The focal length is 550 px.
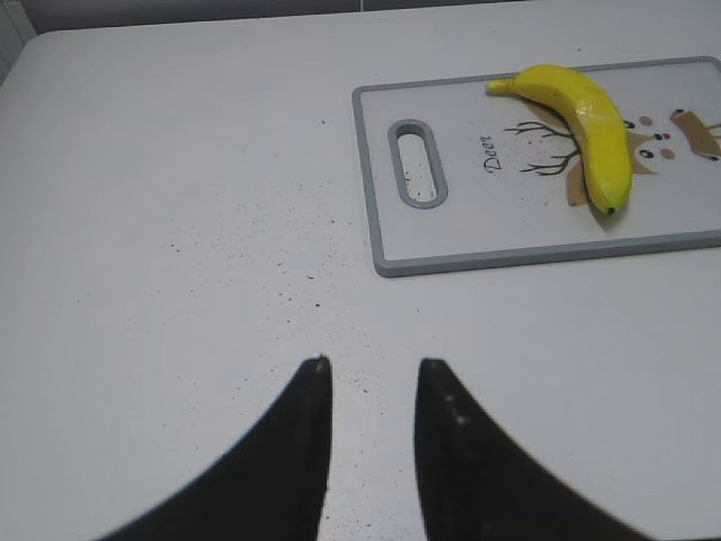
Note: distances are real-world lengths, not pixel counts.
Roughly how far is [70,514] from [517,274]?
32.1 cm

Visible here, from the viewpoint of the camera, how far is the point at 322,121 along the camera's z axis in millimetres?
521

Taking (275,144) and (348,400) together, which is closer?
(348,400)

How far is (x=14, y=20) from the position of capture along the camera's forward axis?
616mm

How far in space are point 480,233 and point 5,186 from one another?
0.403 m

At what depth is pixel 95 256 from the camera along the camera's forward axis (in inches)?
16.83

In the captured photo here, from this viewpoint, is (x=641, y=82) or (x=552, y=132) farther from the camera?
(x=641, y=82)

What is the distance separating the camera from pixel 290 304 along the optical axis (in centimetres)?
39.5

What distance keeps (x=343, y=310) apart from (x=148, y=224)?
17.9cm

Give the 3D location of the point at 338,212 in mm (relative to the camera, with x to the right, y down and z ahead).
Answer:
(-21, -32, 449)

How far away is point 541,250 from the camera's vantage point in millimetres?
410

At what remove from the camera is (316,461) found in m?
0.095

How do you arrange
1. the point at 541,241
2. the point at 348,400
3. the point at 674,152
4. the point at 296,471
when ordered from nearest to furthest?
the point at 296,471 < the point at 348,400 < the point at 541,241 < the point at 674,152

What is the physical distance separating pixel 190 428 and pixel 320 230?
173mm

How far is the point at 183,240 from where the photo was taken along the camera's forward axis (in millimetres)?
435

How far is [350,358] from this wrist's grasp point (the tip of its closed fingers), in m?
0.250

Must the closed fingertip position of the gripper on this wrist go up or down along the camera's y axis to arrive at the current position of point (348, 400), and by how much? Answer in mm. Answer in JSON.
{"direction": "down", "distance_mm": 61}

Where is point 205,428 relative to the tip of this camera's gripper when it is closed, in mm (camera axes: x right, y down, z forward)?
(-99, 76, 221)

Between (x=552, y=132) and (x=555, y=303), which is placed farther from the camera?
(x=552, y=132)

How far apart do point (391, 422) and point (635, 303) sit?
192 mm

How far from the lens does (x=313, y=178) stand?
474 mm

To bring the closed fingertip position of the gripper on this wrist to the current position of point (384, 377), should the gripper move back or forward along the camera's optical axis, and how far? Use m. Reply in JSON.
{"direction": "forward", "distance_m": 0.238}

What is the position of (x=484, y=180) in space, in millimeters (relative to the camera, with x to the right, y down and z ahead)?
(100, -59, 458)

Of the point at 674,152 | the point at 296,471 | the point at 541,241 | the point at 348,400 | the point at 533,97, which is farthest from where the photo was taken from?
the point at 533,97

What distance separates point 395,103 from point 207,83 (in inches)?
7.62

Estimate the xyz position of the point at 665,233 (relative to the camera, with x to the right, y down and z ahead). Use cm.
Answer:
(22.5, -1.4, 41.8)

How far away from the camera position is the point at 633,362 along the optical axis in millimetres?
360
